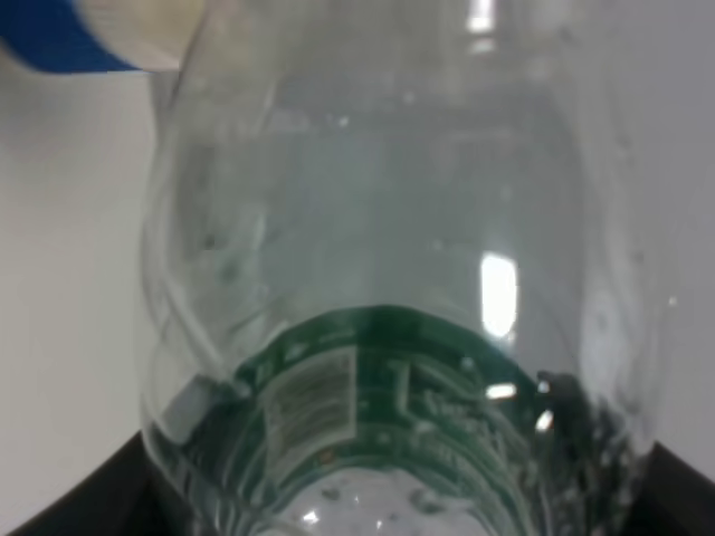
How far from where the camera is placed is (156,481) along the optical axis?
8.5 cm

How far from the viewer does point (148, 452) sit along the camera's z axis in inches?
3.60

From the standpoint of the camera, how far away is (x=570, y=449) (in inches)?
3.87

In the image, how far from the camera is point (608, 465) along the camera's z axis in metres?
0.089

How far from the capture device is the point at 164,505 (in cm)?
8.6

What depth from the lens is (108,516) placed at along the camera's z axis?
0.254 ft

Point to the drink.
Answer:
(369, 279)

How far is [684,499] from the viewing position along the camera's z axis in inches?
3.08

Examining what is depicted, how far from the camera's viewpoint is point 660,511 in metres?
0.076
